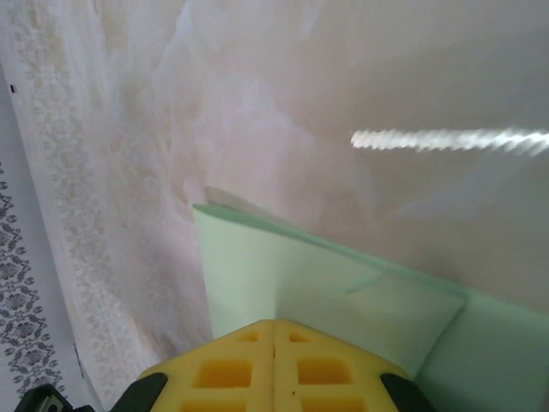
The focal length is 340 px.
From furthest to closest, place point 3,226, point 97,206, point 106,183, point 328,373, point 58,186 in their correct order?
point 3,226, point 58,186, point 97,206, point 106,183, point 328,373

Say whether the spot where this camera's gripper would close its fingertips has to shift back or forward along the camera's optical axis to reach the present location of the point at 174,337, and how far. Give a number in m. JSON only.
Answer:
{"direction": "forward", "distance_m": 0.073}

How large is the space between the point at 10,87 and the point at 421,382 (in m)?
0.575

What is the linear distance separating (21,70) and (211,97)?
37.9cm

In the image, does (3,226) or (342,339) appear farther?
(3,226)

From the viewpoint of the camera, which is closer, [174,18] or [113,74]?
[174,18]

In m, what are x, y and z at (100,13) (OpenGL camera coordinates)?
(-0.074, 0.084, -0.143)

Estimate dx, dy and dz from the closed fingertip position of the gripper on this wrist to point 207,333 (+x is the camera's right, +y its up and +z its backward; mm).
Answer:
(-28, -14, -41)

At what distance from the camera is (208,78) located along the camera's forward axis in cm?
9.3

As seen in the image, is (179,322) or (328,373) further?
(179,322)

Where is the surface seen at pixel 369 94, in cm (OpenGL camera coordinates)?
(1.6, 2.0, -5.8)

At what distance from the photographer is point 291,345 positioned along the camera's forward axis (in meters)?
0.074

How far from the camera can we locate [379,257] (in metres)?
0.064

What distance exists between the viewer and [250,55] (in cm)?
7.8

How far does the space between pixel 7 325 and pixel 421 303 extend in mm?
711

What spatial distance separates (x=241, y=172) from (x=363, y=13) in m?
0.048

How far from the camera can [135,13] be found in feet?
0.388

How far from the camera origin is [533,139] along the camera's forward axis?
4.2cm

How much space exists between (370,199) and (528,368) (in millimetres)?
34

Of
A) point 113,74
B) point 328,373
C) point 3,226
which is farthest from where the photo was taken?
point 3,226

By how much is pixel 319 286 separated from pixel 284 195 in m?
0.023

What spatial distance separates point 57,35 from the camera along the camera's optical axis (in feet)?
0.679

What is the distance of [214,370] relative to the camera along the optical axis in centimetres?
7.1

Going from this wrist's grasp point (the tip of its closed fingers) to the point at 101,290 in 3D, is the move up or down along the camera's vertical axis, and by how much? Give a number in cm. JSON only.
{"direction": "down", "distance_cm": 3.5}

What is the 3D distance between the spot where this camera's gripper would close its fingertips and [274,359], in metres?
0.025

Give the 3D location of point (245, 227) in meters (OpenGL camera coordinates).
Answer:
(-0.008, -0.005, -0.091)

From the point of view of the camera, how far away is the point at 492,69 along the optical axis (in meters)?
0.044
